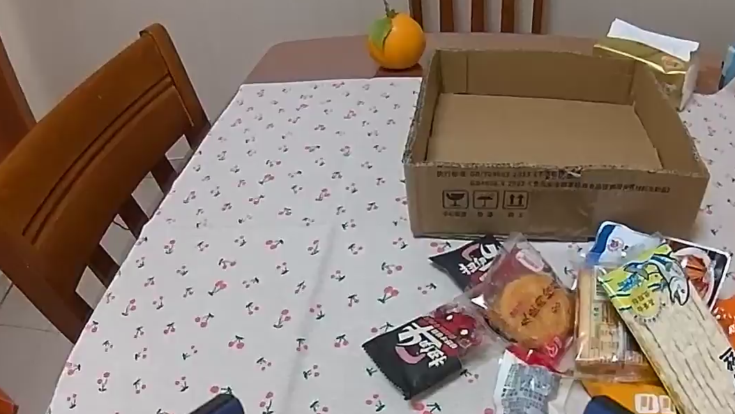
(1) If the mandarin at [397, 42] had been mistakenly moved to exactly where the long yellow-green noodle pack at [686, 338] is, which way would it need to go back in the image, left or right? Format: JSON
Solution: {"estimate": "left"}
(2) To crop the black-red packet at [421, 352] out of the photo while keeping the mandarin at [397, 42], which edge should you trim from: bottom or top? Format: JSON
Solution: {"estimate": "bottom"}
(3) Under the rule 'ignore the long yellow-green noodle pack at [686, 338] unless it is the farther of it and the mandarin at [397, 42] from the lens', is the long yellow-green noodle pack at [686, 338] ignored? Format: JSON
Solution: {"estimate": "yes"}
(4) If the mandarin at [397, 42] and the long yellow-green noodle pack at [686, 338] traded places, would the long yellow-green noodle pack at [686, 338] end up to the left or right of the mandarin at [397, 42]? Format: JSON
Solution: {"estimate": "left"}
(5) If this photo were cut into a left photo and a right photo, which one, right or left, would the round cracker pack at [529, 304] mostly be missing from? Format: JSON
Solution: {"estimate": "left"}
